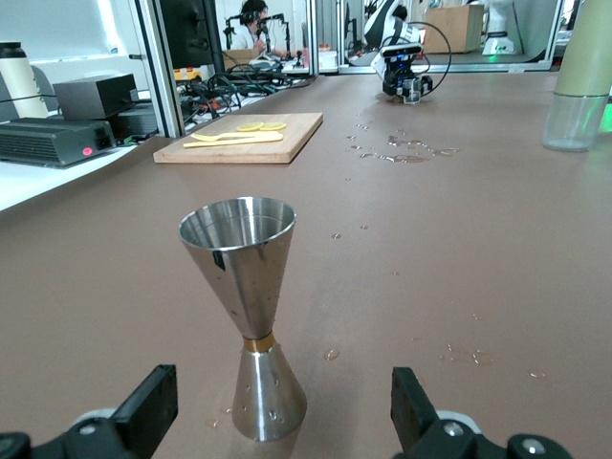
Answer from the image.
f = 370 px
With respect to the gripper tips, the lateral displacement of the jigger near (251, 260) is 0.4 in left.
